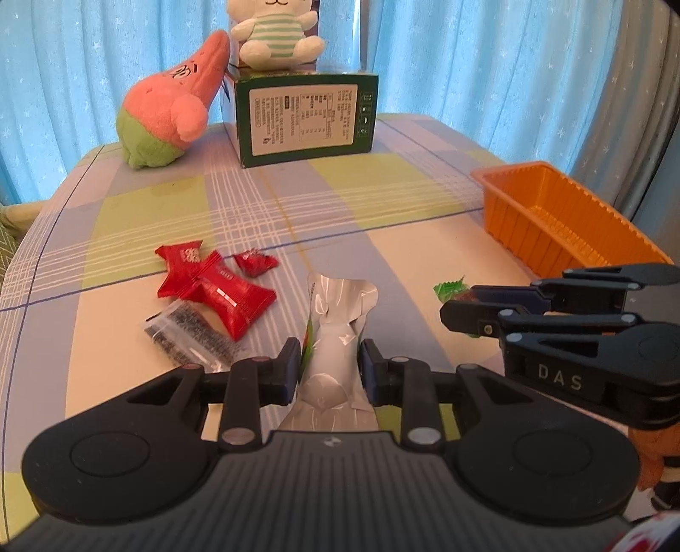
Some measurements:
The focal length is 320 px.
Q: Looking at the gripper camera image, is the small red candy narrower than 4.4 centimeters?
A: Yes.
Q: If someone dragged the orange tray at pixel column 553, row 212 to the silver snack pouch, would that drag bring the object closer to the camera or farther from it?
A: Closer.
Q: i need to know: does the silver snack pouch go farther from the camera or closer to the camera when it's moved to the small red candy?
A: Farther.
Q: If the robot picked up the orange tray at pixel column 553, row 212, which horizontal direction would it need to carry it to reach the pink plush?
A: Left.
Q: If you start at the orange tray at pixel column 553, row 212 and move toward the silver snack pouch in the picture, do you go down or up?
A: Down.
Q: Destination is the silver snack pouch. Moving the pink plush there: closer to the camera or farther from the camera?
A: Closer.
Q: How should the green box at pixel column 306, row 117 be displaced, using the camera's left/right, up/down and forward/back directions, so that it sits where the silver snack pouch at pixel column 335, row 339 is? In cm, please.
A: Right: 3.6 centimeters, down: 23.5 centimeters, back: 24.9 centimeters.
